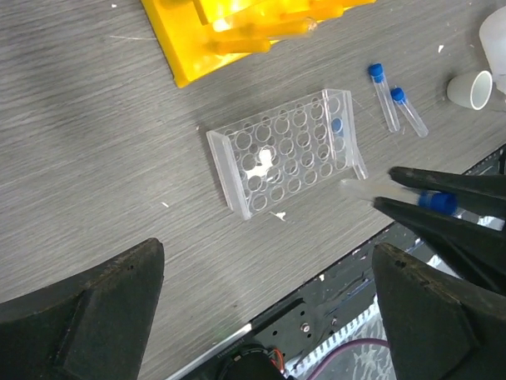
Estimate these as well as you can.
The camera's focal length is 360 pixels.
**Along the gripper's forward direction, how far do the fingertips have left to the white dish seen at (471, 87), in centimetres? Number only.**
29.3

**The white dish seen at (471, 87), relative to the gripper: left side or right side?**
right

